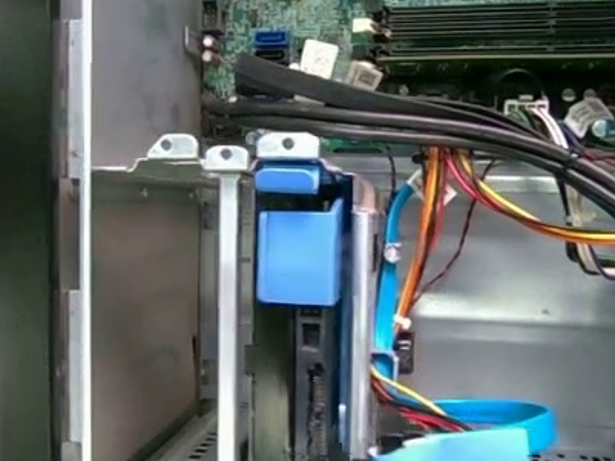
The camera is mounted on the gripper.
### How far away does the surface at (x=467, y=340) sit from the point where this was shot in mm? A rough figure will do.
315 mm

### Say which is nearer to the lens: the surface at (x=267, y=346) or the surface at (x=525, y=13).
the surface at (x=267, y=346)

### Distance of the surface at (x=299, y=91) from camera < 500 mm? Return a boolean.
true

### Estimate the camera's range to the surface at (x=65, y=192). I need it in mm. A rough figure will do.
171 mm

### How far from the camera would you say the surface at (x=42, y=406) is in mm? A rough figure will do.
167 mm

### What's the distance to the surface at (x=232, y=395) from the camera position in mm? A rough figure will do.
178 mm

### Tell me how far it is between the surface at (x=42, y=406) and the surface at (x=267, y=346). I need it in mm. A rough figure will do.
65 mm

